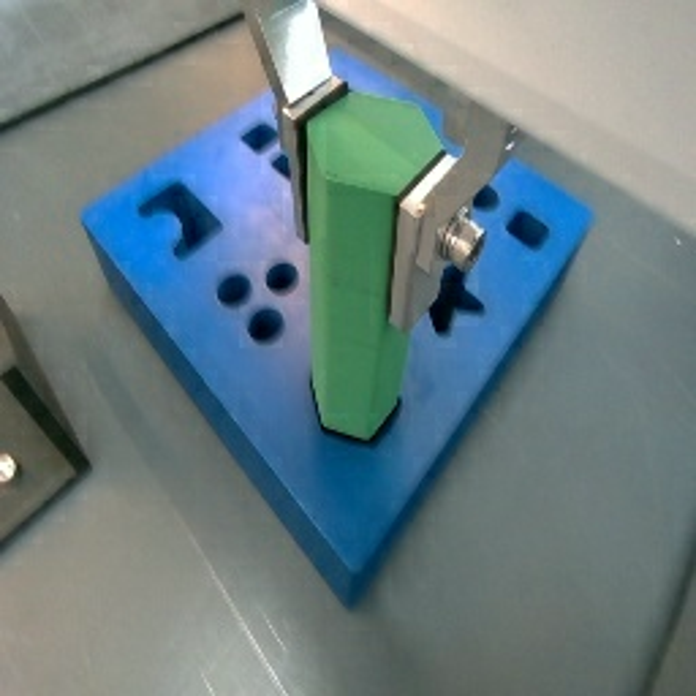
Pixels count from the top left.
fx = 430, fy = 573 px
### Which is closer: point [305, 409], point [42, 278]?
point [305, 409]

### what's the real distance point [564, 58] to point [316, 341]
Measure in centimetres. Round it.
12

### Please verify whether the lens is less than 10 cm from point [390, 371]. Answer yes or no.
No.

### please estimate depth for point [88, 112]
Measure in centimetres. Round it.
40

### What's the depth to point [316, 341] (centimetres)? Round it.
17

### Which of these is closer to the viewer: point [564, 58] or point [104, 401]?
point [564, 58]

